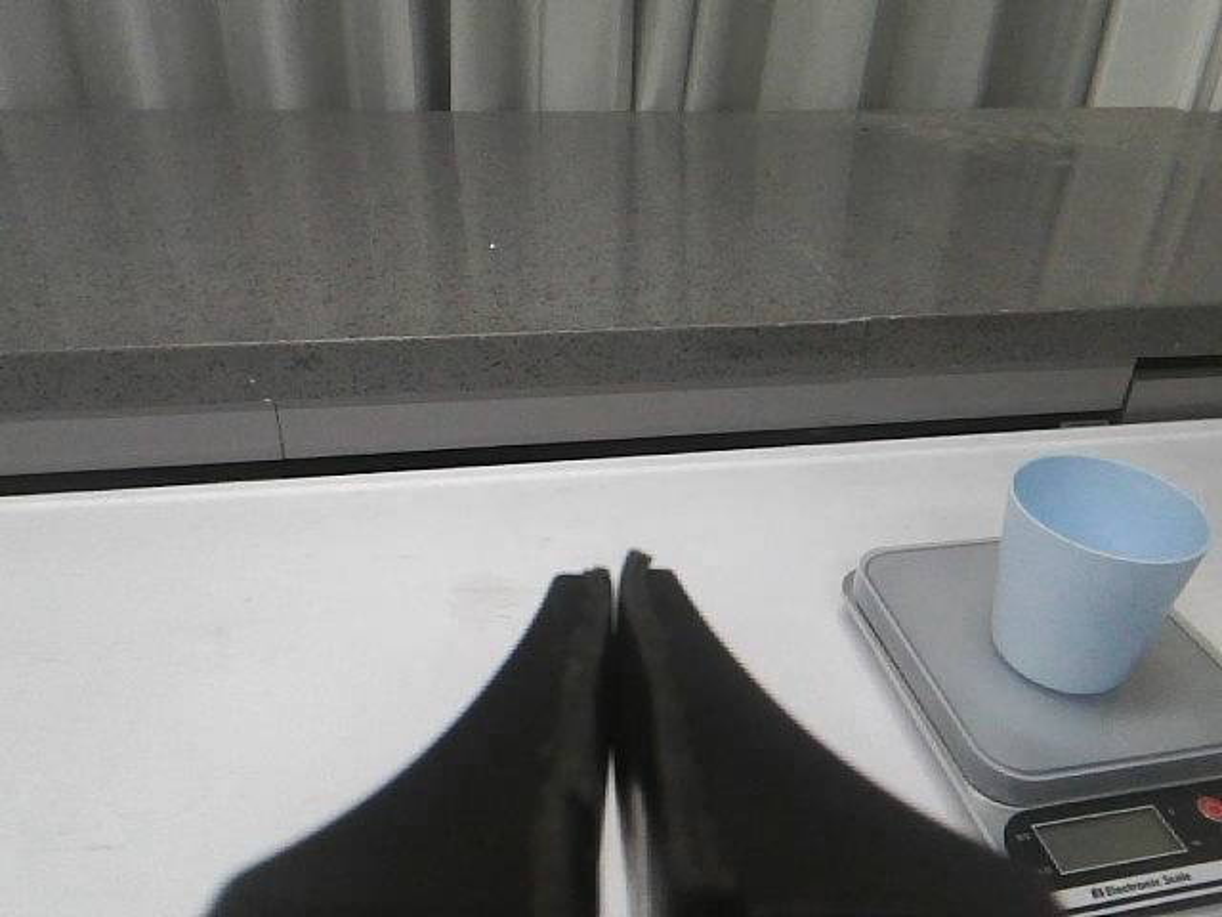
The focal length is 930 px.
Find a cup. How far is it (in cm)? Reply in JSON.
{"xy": [1075, 619], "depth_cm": 38.0}
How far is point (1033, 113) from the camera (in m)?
1.173
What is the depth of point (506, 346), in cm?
56.8
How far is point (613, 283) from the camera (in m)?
0.640
